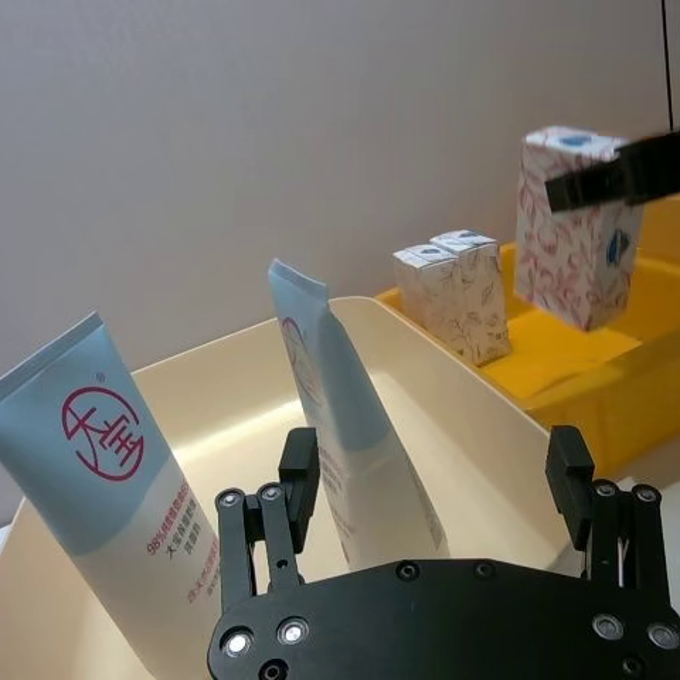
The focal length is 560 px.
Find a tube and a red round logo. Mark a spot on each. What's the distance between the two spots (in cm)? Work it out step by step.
Tube: at (65, 421), depth ≈ 19.4 cm
Red round logo: at (99, 421), depth ≈ 21.0 cm
Difference in the image plane ≈ 0.4 cm
Depth difference = 21.0 − 19.4 = 1.6 cm
Straight-line distance = √(difference in the image plane² + depth difference²) = √(0.4² + 1.6²) = 1.6 cm
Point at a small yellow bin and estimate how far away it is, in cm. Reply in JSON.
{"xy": [635, 381], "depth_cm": 29.9}
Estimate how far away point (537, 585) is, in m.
0.116
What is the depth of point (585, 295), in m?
0.307
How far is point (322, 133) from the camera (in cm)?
44.4
